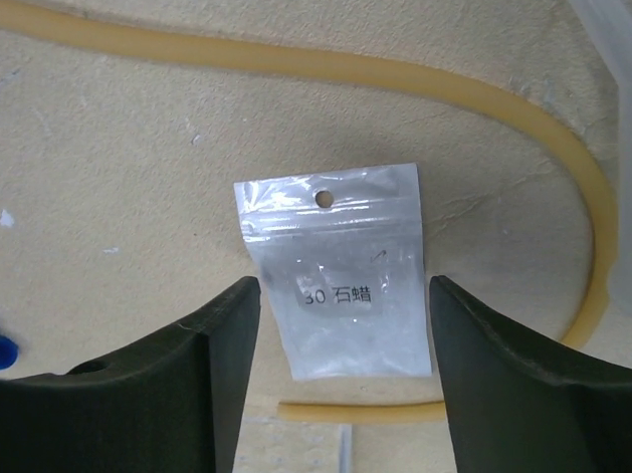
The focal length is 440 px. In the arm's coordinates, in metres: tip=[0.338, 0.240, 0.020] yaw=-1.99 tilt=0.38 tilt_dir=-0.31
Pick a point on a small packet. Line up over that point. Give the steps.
Small packet: at (330, 224)
Where the gripper would land: (345, 269)
Gap right in the picture ≈ -0.005 m
Gap up in the picture ≈ 0.019 m
Picture right, in the arm's axes = (cos(yaw), sin(yaw)) = (cos(-1.99), sin(-1.99)) = (-0.407, -0.913)
Picture up, in the arm's axes = (-sin(yaw), cos(yaw)) = (0.913, -0.407)
Move = gap right * picture right + gap up * picture up = -0.005 * (-0.407, -0.913) + 0.019 * (0.913, -0.407) = (0.019, -0.003) m
Goal = tip + move = (0.338, 0.240) + (0.019, -0.003) = (0.357, 0.237) m
Distance to move = sqrt(0.019^2 + (-0.003)^2) = 0.019 m
Lined up before the move (within 0.02 m)? 0.019 < 0.02, so yes
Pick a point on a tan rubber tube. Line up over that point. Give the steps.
Tan rubber tube: at (111, 38)
Where the gripper would land: (345, 269)
Gap right in the picture ≈ -0.065 m
Gap up in the picture ≈ 0.076 m
Picture right, in the arm's axes = (cos(yaw), sin(yaw)) = (cos(-1.99), sin(-1.99)) = (-0.407, -0.913)
Picture up, in the arm's axes = (-sin(yaw), cos(yaw)) = (0.913, -0.407)
Move = gap right * picture right + gap up * picture up = -0.065 * (-0.407, -0.913) + 0.076 * (0.913, -0.407) = (0.096, 0.028) m
Goal = tip + move = (0.338, 0.240) + (0.096, 0.028) = (0.434, 0.268) m
Distance to move = sqrt(0.096^2 + 0.028^2) = 0.100 m
Lined up before the move (within 0.02 m)? 0.100 >= 0.02, so no
